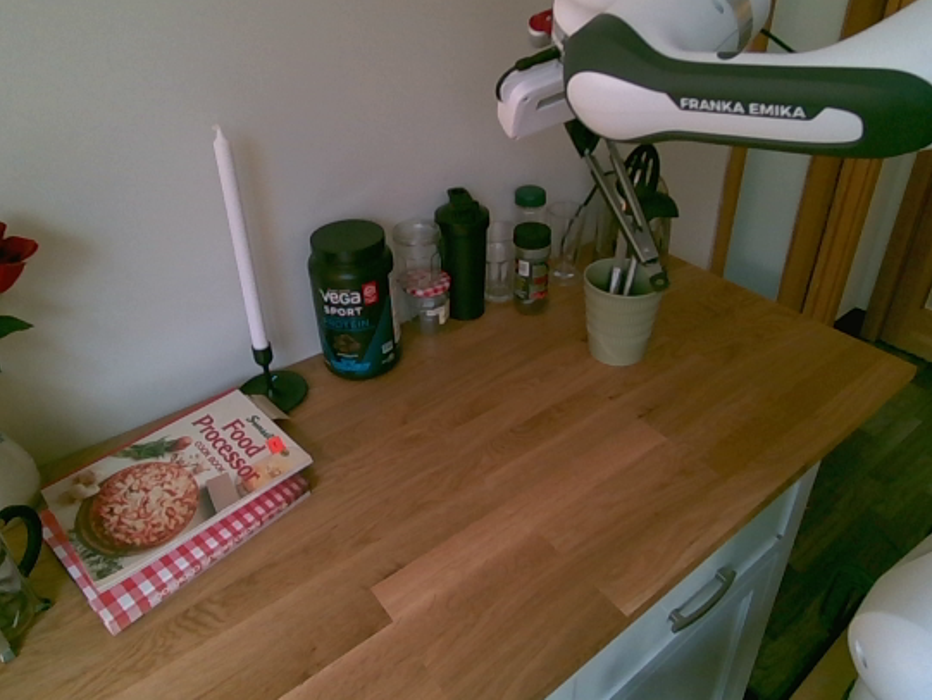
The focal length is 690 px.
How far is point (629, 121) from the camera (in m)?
0.501
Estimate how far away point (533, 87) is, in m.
0.655
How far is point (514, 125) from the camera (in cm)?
69.4
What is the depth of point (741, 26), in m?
0.514
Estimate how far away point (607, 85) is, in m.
0.490
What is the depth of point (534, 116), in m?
0.695
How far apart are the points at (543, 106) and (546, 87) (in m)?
0.027
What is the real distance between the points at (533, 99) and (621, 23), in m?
0.185
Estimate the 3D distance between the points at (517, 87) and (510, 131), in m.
0.055
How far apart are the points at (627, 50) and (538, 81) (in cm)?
18.9
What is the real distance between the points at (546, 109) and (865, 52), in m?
0.341
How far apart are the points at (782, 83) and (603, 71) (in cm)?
12.3
